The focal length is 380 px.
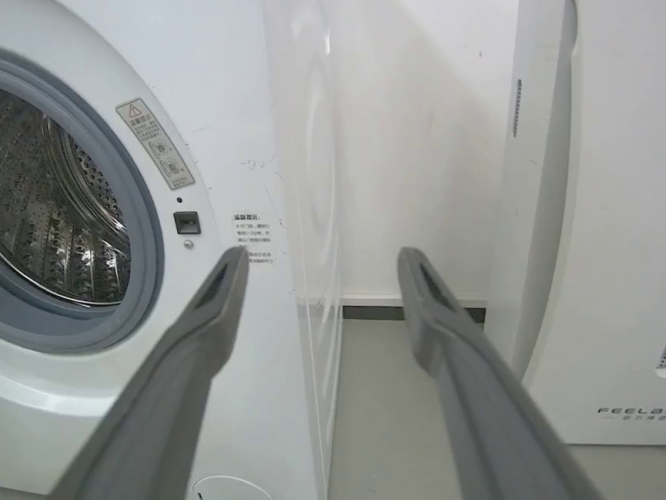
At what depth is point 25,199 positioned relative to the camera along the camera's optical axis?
0.597 metres

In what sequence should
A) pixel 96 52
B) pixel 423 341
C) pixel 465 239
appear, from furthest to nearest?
pixel 465 239, pixel 96 52, pixel 423 341

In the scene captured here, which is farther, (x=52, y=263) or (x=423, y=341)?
(x=52, y=263)

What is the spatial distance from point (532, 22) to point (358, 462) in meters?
0.697

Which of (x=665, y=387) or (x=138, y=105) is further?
(x=665, y=387)

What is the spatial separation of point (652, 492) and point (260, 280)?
667 millimetres

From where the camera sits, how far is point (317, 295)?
48.9 centimetres

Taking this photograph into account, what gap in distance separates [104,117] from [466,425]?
14.07 inches

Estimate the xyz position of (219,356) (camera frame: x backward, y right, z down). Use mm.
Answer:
(-85, -26, 24)

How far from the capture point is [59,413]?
1.522ft

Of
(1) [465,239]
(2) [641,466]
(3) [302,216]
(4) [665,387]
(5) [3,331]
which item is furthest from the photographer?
(1) [465,239]

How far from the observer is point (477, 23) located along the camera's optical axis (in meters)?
0.683

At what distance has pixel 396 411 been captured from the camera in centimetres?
73.4

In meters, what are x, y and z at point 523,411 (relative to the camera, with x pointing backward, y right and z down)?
(-0.068, 0.033, 0.028)

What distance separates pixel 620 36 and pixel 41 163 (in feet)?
2.655

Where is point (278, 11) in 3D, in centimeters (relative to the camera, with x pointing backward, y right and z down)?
(-26.9, -4.0, -17.4)

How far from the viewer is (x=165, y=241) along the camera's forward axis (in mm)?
360

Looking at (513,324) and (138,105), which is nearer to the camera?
(138,105)

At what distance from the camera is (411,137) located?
779 mm

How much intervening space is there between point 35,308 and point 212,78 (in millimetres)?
436

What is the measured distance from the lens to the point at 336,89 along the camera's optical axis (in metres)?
0.756

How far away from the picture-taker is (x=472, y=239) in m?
0.855

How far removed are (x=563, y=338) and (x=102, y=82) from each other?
0.604 meters
